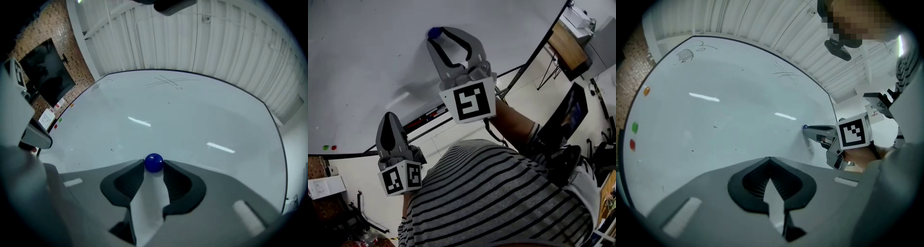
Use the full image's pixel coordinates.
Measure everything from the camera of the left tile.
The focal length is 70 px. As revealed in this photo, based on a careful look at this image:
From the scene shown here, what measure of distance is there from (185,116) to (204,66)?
5.548ft

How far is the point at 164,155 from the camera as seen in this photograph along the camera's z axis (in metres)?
0.12

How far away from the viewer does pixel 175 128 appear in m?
0.14

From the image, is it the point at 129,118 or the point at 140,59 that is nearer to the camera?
the point at 129,118

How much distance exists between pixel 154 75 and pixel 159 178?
1.288ft

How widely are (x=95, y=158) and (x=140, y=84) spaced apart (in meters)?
0.29

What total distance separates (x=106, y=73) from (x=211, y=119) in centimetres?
300.9

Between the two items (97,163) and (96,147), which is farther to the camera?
(96,147)

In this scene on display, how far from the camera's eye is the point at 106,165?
112 millimetres

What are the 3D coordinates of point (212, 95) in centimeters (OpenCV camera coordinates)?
(19.3, -9.3, 19.5)

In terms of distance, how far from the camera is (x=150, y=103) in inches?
7.72

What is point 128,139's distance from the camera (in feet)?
0.46

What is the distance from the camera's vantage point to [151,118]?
0.17m

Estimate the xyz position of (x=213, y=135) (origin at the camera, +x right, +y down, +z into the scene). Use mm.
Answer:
(118, 25, 122)

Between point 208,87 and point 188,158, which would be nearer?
point 188,158

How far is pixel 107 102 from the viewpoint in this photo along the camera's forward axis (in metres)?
0.24

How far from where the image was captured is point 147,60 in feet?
4.46

